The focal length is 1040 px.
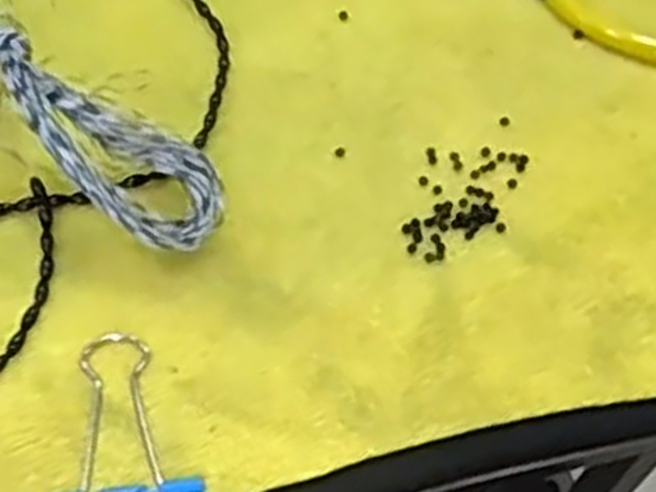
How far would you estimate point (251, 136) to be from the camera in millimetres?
312

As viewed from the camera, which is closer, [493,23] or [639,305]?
[639,305]

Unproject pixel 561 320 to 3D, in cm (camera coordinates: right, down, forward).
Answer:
(6.4, 2.0, 28.5)

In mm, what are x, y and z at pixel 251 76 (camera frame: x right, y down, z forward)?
(-24, -53, 323)

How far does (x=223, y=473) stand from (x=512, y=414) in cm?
7.6

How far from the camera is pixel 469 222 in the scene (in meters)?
0.30

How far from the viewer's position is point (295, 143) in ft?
1.02

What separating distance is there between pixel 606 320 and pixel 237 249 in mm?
104

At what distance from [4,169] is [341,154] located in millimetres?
99

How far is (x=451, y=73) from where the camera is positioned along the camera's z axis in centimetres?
32.7

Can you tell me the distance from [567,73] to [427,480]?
13.9 cm

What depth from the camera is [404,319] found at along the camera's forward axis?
0.28 m

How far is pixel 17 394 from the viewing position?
26.9 centimetres

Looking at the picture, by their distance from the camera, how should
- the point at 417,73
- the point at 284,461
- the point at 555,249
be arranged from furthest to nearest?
1. the point at 417,73
2. the point at 555,249
3. the point at 284,461

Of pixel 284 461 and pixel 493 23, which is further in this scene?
pixel 493 23

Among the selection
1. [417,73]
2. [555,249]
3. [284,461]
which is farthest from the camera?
[417,73]

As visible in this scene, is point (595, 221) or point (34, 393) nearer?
point (34, 393)

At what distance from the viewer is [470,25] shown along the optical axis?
33.6cm

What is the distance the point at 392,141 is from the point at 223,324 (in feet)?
0.26

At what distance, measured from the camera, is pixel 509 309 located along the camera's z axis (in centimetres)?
28.4

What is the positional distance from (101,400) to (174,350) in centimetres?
2.3

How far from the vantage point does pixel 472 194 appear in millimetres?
303

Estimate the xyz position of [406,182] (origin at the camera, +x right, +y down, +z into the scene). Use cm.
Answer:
(2.3, -1.9, 30.5)
